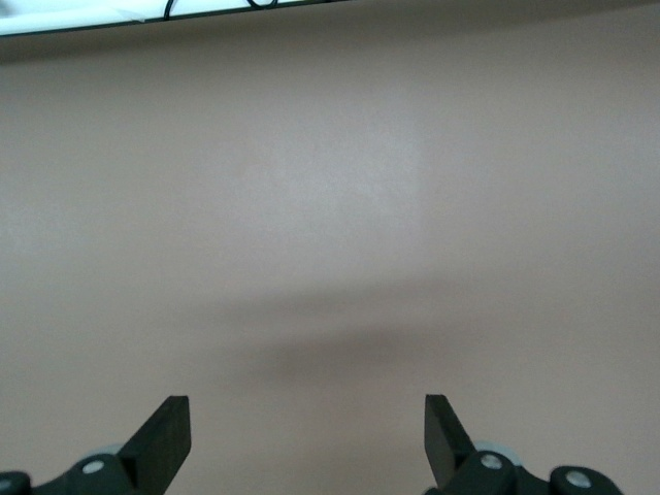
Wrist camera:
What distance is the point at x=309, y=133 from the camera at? 53.8 cm
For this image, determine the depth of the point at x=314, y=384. 55.3 cm
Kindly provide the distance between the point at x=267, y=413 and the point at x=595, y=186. 54.6 cm
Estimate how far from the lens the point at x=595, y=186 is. 53.6 cm
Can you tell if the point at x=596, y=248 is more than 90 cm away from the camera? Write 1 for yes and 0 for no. 0
